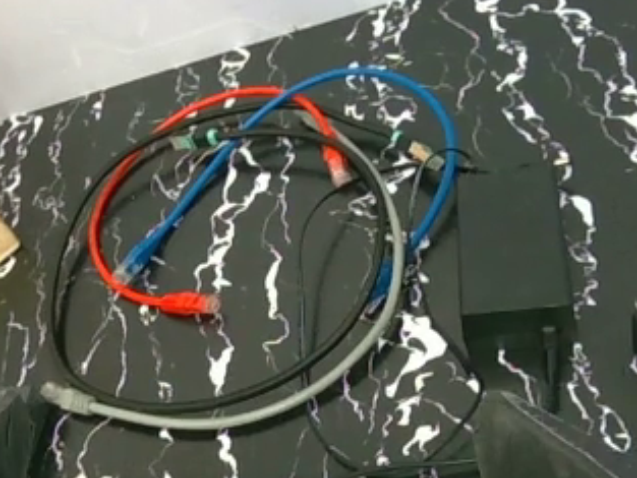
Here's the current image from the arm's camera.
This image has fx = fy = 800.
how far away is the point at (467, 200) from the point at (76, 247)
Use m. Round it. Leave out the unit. 0.30
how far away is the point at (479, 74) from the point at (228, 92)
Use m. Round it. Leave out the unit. 0.20
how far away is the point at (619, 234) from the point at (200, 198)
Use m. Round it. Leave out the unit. 0.29
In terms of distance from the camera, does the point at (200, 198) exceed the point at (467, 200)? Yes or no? Yes
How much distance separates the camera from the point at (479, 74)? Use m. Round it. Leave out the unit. 0.61
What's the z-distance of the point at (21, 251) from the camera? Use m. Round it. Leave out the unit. 0.62
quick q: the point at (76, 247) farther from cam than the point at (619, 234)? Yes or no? Yes
